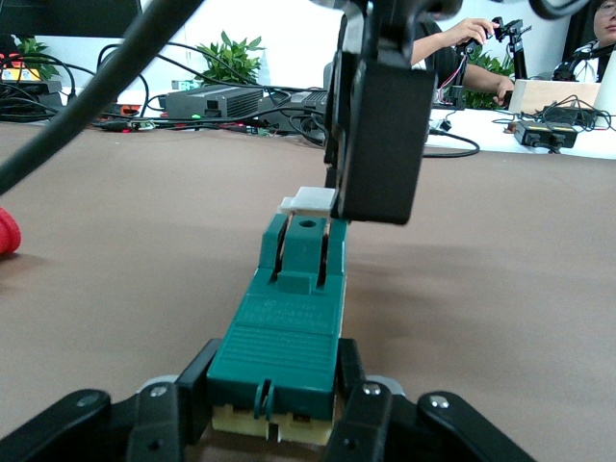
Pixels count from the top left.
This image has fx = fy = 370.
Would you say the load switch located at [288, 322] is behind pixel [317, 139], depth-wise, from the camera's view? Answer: No.
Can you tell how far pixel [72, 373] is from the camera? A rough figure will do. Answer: 16 centimeters.
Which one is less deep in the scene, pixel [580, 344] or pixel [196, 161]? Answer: Pixel [580, 344].
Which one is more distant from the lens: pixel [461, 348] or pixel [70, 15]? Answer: Pixel [70, 15].
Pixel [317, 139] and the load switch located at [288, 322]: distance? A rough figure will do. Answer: 46 centimeters.
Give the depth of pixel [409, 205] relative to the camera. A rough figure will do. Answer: 15 centimeters.
